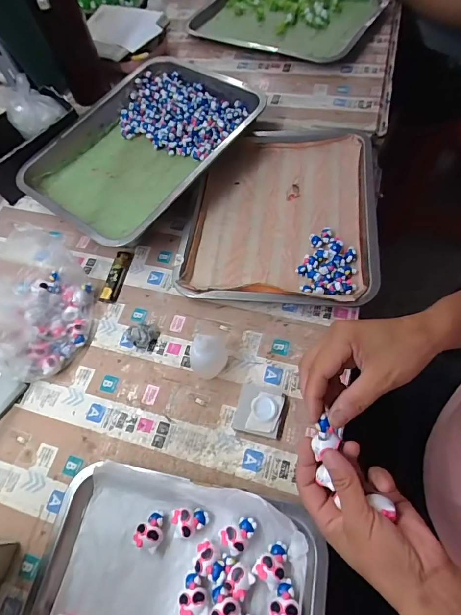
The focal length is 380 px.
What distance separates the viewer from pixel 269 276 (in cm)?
50.6

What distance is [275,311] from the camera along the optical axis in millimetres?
478

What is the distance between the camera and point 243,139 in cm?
58.7

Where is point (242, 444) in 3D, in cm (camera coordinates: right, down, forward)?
(1.3, 14.6, 40.7)

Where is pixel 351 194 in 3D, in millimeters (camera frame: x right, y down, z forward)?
(174, -162, 535)

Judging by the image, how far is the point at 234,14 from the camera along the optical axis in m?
0.707

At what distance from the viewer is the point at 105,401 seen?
0.448 meters

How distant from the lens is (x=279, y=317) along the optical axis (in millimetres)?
475

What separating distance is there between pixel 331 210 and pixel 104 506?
18.08 inches

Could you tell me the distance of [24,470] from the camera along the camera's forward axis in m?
0.419

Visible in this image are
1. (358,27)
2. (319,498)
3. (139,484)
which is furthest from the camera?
(358,27)

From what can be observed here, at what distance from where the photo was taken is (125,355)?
1.554 feet

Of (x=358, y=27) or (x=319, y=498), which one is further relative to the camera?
(x=358, y=27)

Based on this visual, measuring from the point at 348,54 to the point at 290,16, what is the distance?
15.0cm

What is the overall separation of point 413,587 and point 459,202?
3.805 ft

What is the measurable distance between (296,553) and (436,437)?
202mm

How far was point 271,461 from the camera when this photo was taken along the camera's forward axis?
39.6 centimetres

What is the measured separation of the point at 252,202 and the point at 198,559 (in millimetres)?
447

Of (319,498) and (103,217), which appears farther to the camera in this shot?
(103,217)

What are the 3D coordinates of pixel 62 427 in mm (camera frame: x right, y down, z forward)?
(-195, 139, 438)

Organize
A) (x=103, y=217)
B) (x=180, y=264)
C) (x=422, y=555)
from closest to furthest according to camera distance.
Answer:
1. (x=422, y=555)
2. (x=180, y=264)
3. (x=103, y=217)

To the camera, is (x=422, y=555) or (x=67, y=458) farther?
(x=67, y=458)

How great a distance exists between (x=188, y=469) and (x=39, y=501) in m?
0.162
